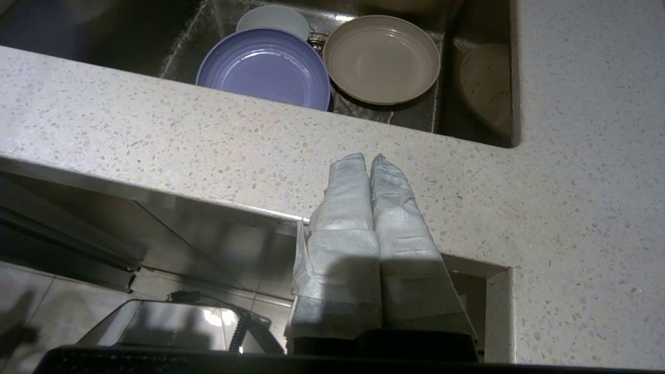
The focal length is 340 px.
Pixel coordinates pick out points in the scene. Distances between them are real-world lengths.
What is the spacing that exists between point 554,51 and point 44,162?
0.45 meters

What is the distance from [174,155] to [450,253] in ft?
0.71

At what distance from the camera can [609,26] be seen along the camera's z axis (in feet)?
1.12

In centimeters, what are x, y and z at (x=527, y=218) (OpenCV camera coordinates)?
(14.2, 2.2, 24.6)

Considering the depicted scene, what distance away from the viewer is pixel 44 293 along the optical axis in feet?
3.31

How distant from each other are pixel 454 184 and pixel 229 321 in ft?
2.20

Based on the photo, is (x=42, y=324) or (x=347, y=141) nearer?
(x=347, y=141)

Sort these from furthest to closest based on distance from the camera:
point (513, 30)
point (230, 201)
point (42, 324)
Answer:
1. point (42, 324)
2. point (513, 30)
3. point (230, 201)

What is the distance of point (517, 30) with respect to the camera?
335mm

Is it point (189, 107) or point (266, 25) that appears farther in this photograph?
point (266, 25)

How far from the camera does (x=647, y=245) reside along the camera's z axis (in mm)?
242

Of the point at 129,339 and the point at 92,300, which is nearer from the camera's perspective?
the point at 129,339

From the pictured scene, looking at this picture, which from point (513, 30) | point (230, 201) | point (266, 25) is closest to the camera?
point (230, 201)

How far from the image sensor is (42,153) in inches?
9.96

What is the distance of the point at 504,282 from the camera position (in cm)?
23.2

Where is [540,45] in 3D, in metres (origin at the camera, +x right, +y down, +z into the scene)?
(0.201, -0.139, 0.325)

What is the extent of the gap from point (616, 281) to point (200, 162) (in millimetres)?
309

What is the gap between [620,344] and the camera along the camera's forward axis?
0.21 metres

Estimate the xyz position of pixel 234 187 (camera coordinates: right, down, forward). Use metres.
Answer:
(-0.074, -0.001, 0.247)

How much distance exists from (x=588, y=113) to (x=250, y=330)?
719 millimetres

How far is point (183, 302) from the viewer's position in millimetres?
786

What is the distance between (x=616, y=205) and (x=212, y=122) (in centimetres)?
32.1

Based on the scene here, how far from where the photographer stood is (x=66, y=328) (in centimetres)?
97.0
